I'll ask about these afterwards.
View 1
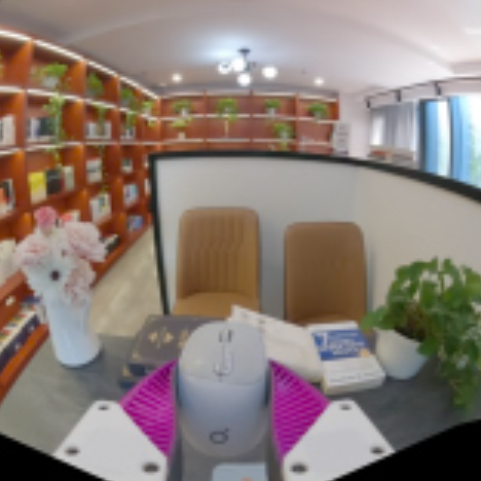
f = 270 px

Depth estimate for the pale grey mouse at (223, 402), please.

4.6 inches

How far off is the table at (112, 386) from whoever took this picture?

18.0 inches

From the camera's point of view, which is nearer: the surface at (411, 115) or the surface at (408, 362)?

the surface at (408, 362)

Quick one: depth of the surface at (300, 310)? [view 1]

43.6 inches

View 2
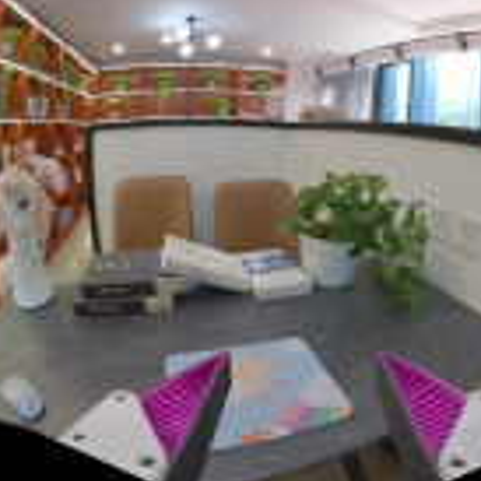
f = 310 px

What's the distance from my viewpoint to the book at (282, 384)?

17.4 inches

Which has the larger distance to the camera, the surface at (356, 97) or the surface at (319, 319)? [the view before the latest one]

the surface at (356, 97)

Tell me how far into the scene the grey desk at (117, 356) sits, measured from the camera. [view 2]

19.5 inches

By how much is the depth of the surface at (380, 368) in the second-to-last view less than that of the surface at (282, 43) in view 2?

110.3 inches

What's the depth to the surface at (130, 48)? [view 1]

78.0 inches

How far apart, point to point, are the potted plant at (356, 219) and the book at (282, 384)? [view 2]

14.2 inches

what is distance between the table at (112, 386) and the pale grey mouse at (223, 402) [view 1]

19.0 inches

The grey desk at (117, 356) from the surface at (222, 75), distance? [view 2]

189.1 inches

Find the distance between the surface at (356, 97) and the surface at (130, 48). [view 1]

142.1 inches

